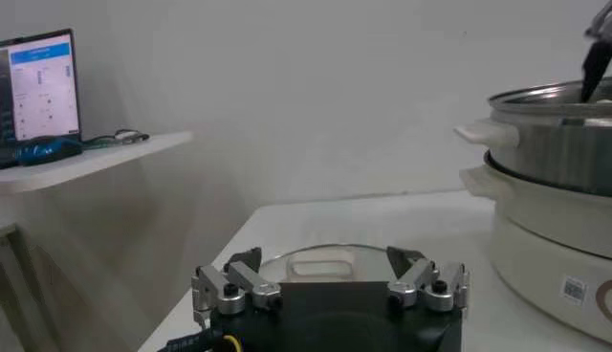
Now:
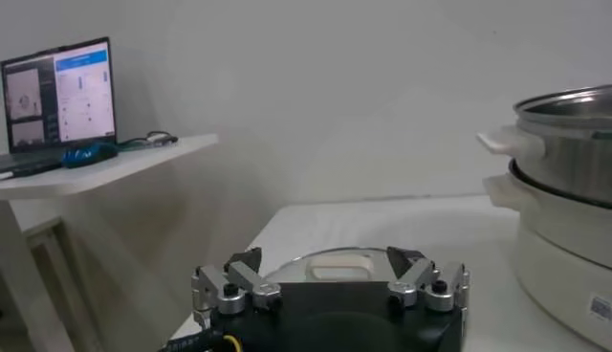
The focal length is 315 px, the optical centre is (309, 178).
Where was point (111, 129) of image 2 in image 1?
[75, 127]
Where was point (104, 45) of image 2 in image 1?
[67, 37]
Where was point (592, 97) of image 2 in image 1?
[557, 93]
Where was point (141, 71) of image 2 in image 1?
[108, 66]
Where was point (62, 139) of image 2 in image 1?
[18, 138]
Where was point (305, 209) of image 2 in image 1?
[283, 209]
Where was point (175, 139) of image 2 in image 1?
[146, 136]
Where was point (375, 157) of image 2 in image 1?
[352, 155]
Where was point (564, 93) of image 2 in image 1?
[531, 89]
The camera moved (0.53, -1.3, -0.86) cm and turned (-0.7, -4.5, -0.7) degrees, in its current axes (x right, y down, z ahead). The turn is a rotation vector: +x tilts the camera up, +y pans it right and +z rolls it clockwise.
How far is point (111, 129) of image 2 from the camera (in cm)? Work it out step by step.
In image 1: (75, 127)
Lens distortion: small
With the camera's turn undone = (75, 127) rotated by (0.7, 4.5, 0.7) degrees = (112, 123)
Disparity in y = 123 - 129 = -6 px, too small to triangulate
Depth by eye ~ 71.9 cm
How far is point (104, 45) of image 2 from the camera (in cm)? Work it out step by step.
In image 1: (67, 37)
Lens distortion: small
With the camera's turn undone = (67, 37) rotated by (0.7, 4.5, 0.7) degrees = (105, 37)
Disparity in y = 37 - 45 = -8 px, too small to triangulate
Depth by eye ~ 71.9 cm
